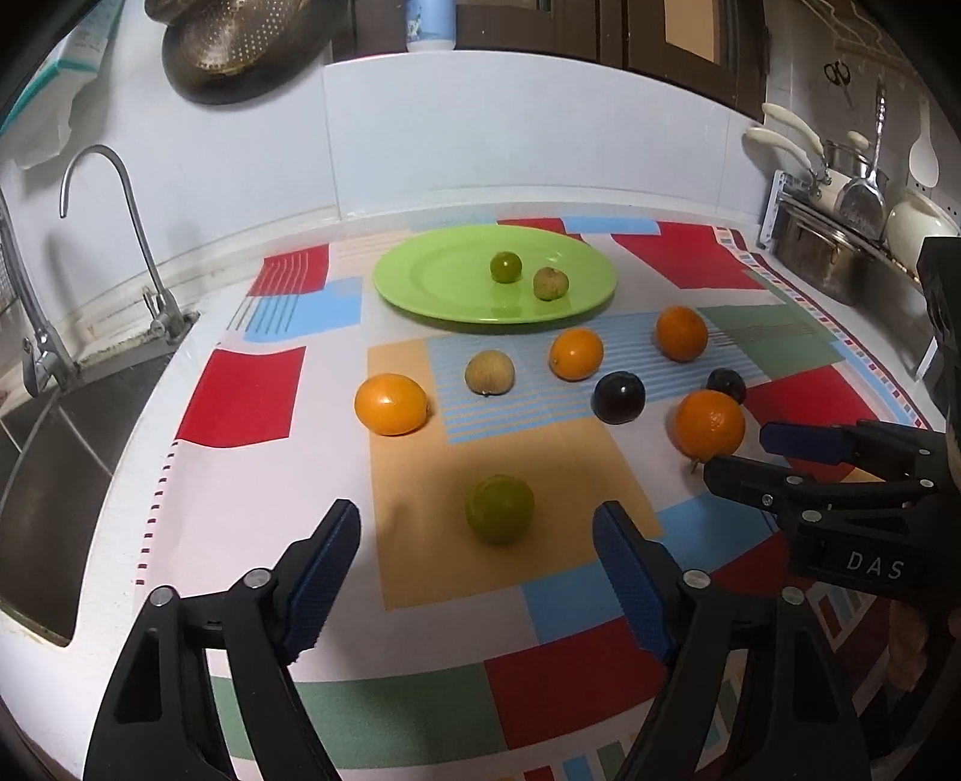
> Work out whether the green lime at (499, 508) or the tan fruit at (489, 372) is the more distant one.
The tan fruit.
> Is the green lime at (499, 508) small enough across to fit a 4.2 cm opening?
Yes.
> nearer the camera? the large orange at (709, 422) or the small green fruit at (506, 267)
The large orange.
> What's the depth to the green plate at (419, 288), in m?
0.300 m.
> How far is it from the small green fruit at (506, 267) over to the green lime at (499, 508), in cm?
22.5 cm.
